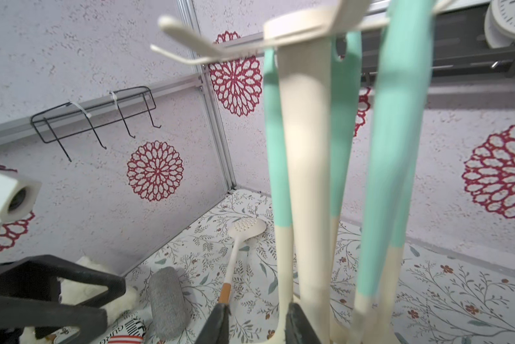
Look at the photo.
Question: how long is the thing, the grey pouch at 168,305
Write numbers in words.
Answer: Fifteen centimetres.

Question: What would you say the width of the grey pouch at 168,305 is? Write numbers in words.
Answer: Seven centimetres.

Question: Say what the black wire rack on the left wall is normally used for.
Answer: Hanging things on its hooks

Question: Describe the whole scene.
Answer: Several long mint green and cream handles hang close to the camera in front of pale walls with red decorations. A perforated utensil lies on a floral-patterned surface, with a grey object and other items to the left. A black wire rack with hooks is on the left wall, and dark gripper fingers show at the bottom.

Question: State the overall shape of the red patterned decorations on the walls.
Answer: Round, like lacy flowers

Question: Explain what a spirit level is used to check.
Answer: A spirit level is used to check whether a surface is perfectly horizontal or vertical.

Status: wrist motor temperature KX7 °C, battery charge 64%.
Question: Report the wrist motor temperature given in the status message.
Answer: KX7 °C

